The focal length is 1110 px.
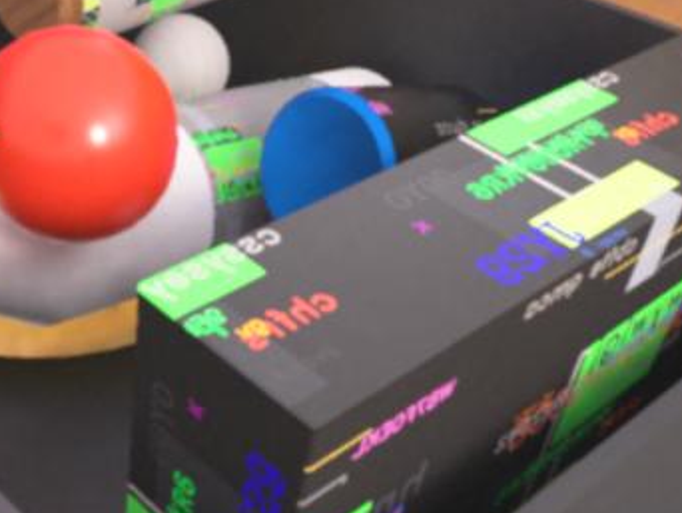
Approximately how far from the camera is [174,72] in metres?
0.572

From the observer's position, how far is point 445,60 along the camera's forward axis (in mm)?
615

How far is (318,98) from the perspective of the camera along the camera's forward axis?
1.605 ft

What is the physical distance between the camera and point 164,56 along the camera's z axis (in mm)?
571

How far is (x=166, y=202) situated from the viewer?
489 mm

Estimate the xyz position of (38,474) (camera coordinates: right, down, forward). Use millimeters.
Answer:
(-134, 96, 475)

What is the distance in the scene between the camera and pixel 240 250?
0.274 m

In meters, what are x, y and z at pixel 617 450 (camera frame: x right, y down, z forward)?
(0.069, 0.049, 0.284)

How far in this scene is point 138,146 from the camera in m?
0.392

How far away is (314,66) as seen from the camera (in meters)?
0.684

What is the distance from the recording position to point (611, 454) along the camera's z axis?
282mm
